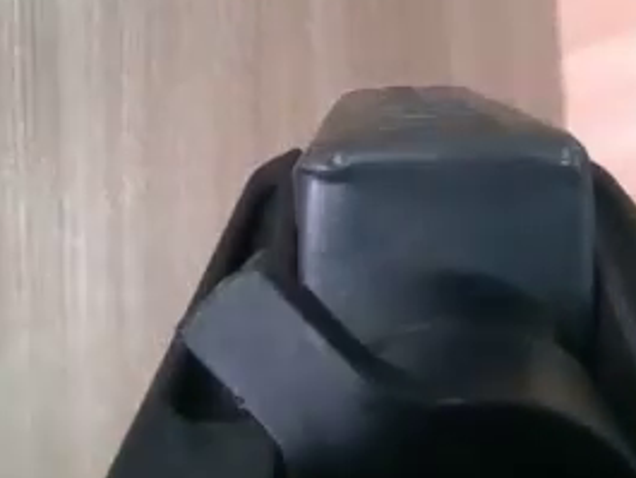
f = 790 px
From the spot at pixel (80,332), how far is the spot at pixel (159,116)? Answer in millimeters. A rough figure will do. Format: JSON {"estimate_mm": 103}
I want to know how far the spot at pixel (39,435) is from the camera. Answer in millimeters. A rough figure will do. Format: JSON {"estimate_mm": 328}
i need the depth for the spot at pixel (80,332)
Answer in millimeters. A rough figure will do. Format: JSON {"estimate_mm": 340}
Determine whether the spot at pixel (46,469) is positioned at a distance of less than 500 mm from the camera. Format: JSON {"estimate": true}
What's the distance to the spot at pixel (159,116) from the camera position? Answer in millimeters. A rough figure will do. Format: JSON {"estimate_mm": 366}
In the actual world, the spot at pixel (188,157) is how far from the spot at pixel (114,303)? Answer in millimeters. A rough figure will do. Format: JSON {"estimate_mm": 76}
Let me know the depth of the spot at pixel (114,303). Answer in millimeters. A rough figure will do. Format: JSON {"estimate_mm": 349}
